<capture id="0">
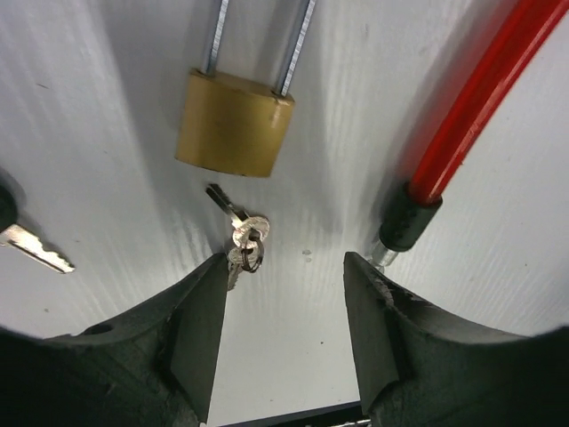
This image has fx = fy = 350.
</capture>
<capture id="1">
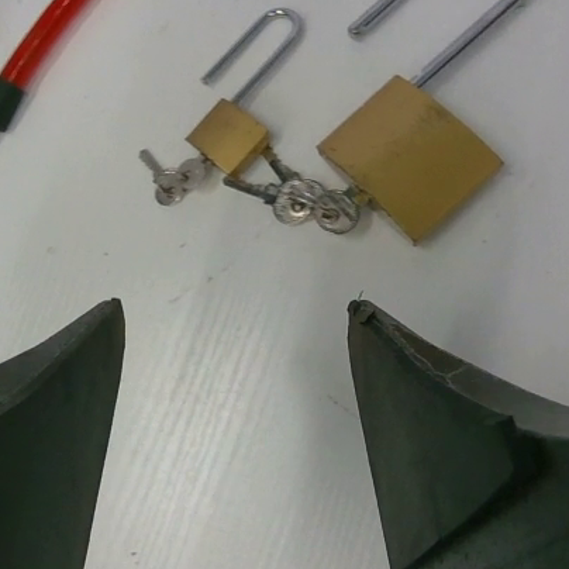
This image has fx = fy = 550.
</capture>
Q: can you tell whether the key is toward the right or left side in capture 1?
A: left
